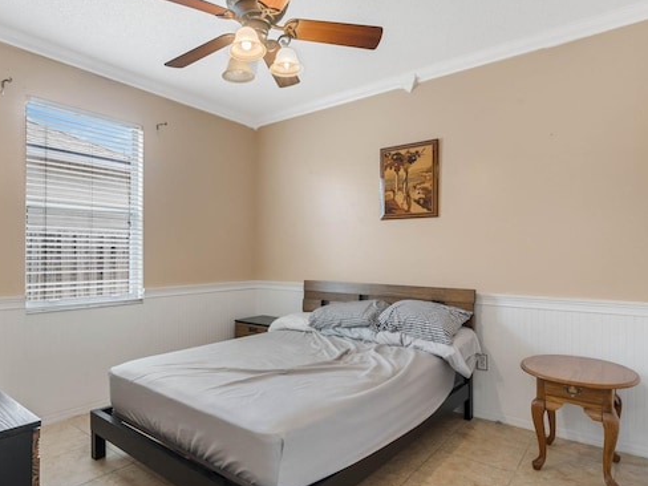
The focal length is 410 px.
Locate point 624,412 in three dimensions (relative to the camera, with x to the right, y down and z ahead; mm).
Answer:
(1892, 1074, 2746)

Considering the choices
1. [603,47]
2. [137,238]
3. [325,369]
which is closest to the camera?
[325,369]

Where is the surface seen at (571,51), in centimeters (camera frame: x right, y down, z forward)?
(168, -131, 294)

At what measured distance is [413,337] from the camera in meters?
2.91

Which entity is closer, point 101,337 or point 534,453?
point 534,453

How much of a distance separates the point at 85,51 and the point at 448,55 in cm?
275

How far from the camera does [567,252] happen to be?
116 inches

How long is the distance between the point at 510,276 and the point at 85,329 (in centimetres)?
328

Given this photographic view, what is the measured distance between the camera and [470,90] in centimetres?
331

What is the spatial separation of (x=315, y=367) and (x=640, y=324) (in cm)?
206

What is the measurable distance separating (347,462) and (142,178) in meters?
2.84

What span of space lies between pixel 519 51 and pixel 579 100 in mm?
555

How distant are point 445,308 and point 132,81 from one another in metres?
3.16

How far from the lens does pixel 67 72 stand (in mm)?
2991

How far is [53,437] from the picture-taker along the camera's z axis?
262cm

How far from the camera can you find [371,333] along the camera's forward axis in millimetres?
3098

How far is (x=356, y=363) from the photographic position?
2539mm

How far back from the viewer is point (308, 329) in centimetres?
337

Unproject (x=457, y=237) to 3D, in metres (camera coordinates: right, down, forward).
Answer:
(1.05, -0.05, 3.37)

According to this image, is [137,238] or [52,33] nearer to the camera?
[52,33]

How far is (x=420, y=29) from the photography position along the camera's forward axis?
2843mm

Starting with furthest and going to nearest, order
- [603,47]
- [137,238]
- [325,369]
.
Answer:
[137,238]
[603,47]
[325,369]

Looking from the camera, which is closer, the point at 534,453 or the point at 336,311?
the point at 534,453
